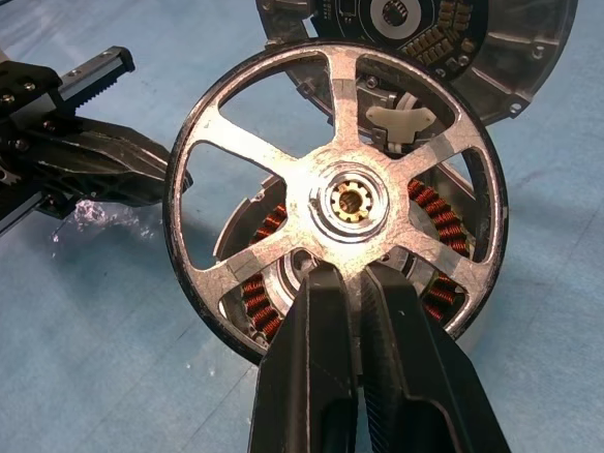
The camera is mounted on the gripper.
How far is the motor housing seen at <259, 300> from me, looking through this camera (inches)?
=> 4.2 in
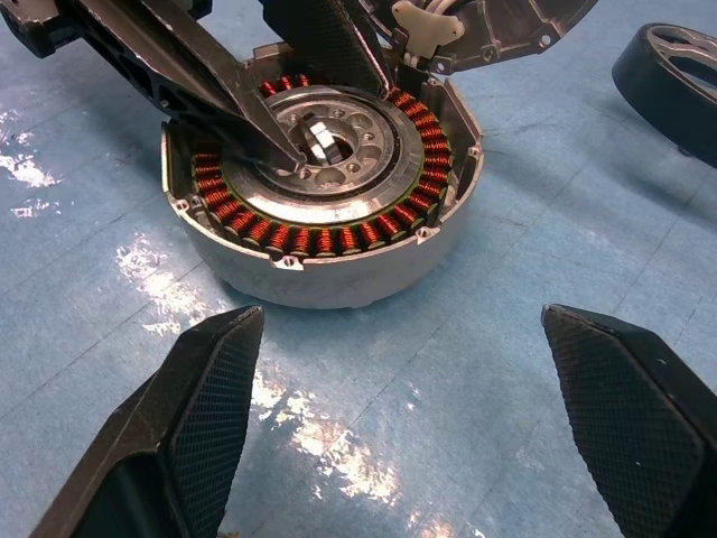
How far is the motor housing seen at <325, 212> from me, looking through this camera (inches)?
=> 4.9 in
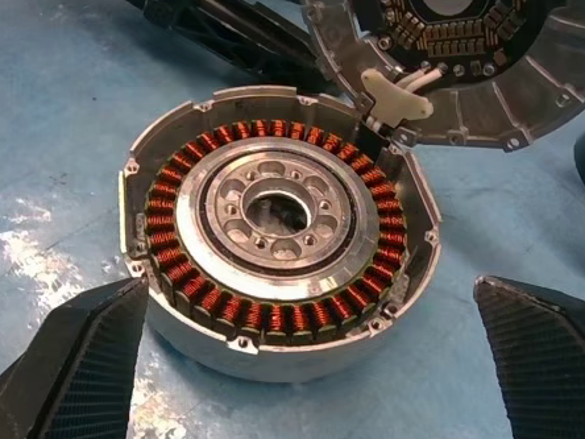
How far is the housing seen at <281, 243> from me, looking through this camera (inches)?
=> 6.0 in
